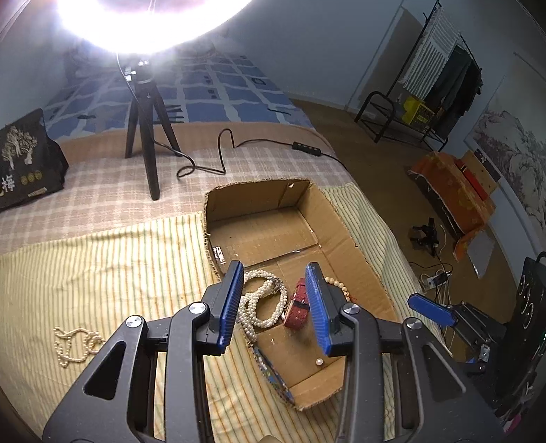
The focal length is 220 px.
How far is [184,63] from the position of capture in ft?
2.381

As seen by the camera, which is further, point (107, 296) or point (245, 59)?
point (245, 59)

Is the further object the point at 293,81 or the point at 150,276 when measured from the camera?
the point at 293,81

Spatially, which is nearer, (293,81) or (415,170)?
(415,170)

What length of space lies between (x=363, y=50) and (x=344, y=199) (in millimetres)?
1819

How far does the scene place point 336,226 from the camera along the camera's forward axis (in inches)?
11.55

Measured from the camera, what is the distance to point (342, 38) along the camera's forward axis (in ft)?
3.939

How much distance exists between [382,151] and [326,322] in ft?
5.818

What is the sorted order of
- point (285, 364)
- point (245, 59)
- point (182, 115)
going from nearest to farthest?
point (285, 364) → point (182, 115) → point (245, 59)

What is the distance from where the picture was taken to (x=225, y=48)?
3.559ft

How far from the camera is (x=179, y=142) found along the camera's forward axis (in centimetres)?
38.5

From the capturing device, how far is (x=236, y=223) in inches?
11.88

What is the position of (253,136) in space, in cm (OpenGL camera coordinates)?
(-4.4, 19.3, -46.4)

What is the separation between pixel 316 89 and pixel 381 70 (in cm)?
74.2

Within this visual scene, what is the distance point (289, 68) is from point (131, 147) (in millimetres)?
1550

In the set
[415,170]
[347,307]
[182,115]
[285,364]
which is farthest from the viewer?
[415,170]

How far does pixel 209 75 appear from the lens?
701 millimetres

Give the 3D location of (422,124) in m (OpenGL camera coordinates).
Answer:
(1.535, 0.970, -1.643)

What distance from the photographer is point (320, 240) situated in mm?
322

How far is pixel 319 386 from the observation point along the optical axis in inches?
7.03

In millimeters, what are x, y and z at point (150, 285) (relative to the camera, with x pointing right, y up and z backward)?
(-145, -77, -220)

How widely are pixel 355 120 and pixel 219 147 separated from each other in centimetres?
176.2

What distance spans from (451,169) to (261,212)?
1.560m
